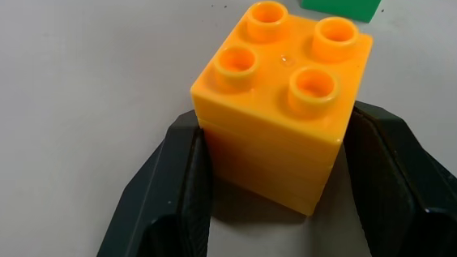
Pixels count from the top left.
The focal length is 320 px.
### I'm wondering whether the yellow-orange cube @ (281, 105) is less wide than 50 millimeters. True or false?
True.

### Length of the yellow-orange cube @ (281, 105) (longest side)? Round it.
~0.05 meters.

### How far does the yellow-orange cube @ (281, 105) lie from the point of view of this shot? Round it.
~0.07 meters.

